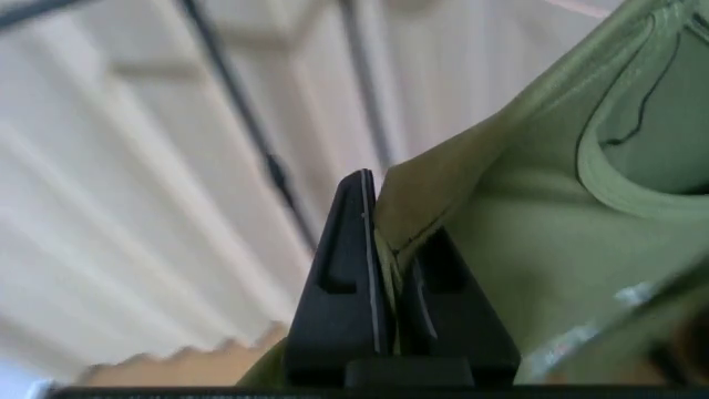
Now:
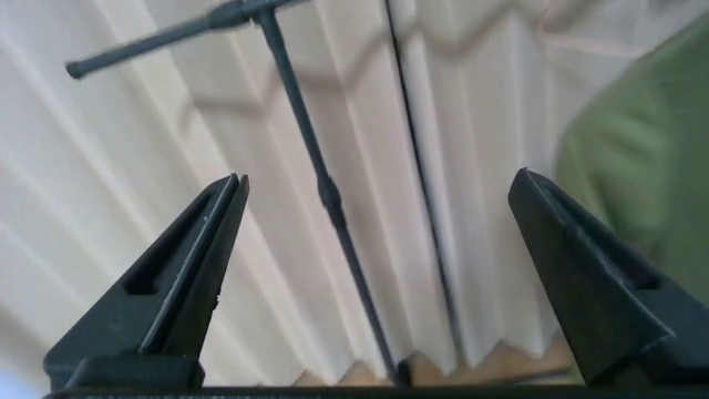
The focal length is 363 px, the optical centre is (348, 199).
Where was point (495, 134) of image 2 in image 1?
[457, 96]
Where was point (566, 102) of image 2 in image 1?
[532, 62]
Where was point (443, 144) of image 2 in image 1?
[401, 108]
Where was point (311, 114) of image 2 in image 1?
[253, 78]
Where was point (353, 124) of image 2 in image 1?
[304, 85]
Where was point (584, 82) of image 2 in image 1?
[552, 41]
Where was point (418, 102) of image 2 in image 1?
[372, 63]
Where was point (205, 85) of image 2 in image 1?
[124, 45]
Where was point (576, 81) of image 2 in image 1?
[544, 39]
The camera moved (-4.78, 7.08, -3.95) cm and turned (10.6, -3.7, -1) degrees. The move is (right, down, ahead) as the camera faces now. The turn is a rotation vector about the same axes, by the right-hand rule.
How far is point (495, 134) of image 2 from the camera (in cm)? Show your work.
Same point in image 1: (457, 96)
Lens distortion: small
Corrected for the turn = (457, 96) rotated by (-10.6, 3.7, 1) degrees = (480, 166)
Disparity in y = 166 - 134 = 32 px
Pixels from centre = 166 - 199 = -33 px
Depth = (focal length · move down - pixels from centre · move ahead) / disparity = (363 · 7.08 - (-33) · (-3.95)) / 32 = (2570.04 - 130.35) / 32 = 2439.69 / 32 = 76.2 cm
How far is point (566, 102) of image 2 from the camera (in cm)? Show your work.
Same point in image 1: (532, 62)
Lens distortion: small
Corrected for the turn = (532, 62) rotated by (-10.6, 3.7, 1) degrees = (554, 134)
Disparity in y = 134 - 102 = 32 px
Pixels from centre = 134 - 199 = -65 px
Depth = (focal length · move down - pixels from centre · move ahead) / disparity = (363 · 7.08 - (-65) · (-3.95)) / 32 = (2570.04 - 256.75) / 32 = 2313.29 / 32 = 72.3 cm
